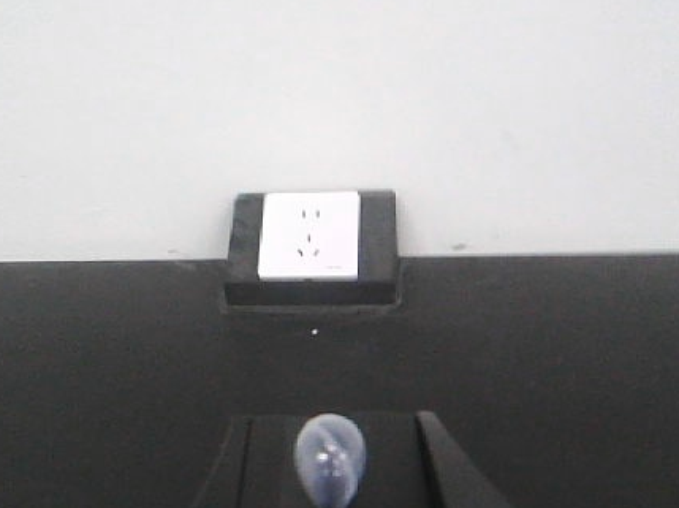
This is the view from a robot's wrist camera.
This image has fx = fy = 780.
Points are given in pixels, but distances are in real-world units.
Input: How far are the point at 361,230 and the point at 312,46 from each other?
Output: It comes to 15.7 cm.
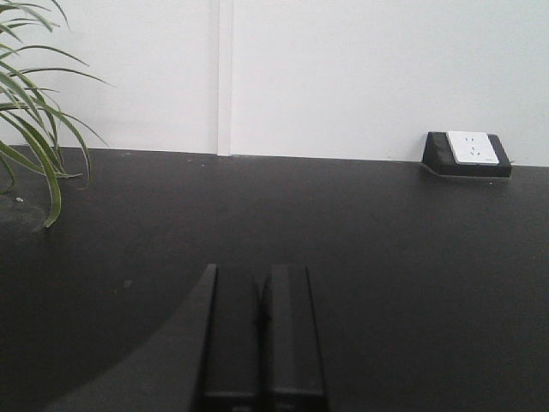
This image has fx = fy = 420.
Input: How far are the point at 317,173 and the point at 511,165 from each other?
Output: It comes to 45.2 cm.
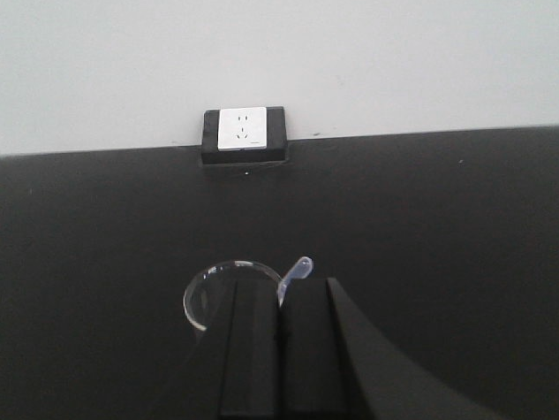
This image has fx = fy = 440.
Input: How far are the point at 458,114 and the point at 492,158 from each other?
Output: It comes to 12.6 cm.
